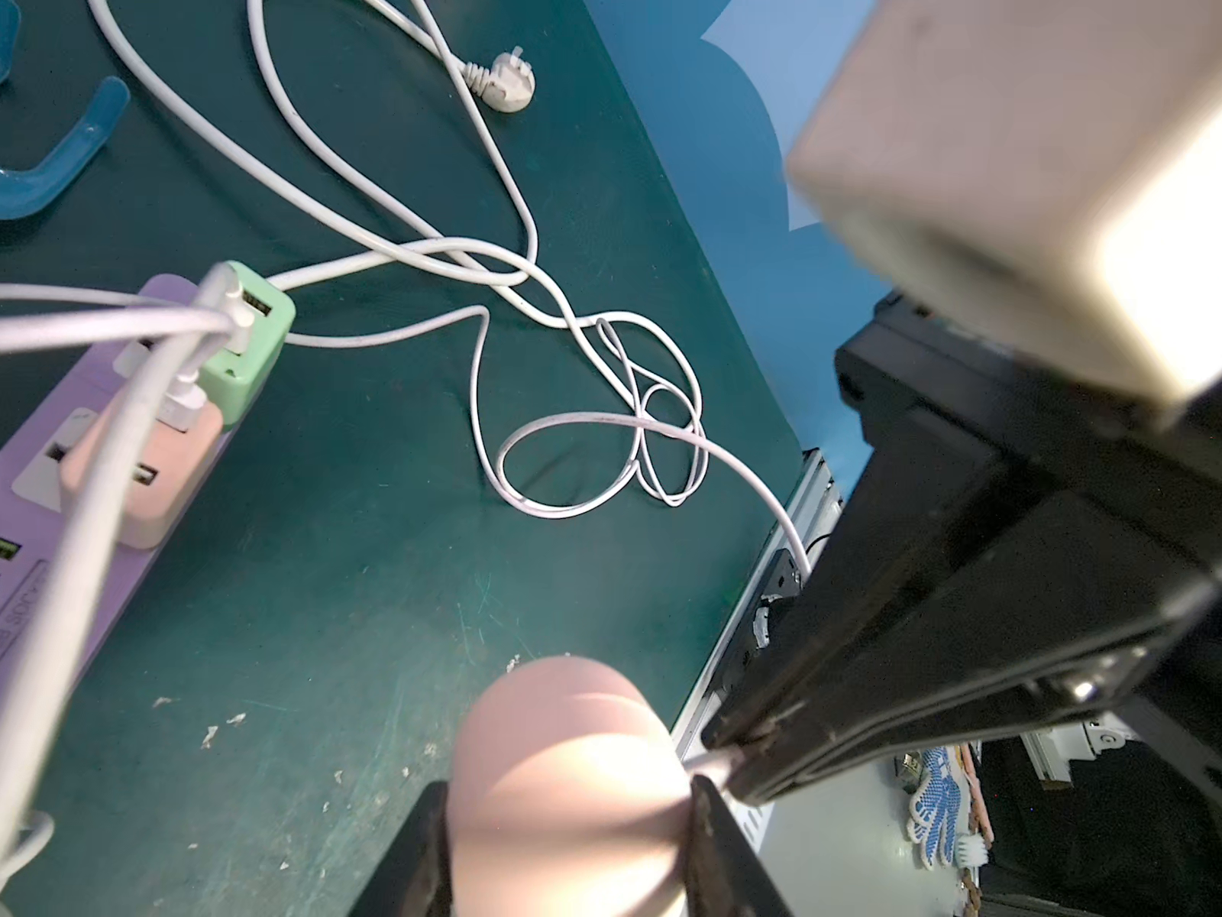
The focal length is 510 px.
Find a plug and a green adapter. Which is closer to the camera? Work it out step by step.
Plug: at (505, 84), depth ≈ 38.1 cm
Green adapter: at (231, 377), depth ≈ 16.5 cm
Compare the depths: 16.5 < 38.1
Closer to the camera: green adapter
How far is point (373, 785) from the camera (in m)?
0.234
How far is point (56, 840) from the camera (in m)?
0.167
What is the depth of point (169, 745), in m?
0.191
